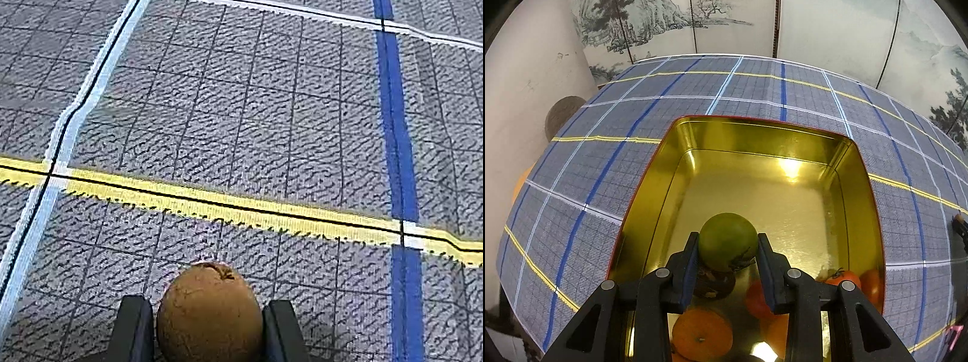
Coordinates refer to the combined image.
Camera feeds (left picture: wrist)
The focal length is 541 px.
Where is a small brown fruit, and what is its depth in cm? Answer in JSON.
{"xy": [207, 321], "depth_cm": 10.9}
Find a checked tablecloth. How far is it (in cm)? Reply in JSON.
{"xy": [294, 73], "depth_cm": 19.0}
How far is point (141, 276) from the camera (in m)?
0.137
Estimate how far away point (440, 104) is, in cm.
18.3
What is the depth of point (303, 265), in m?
0.140
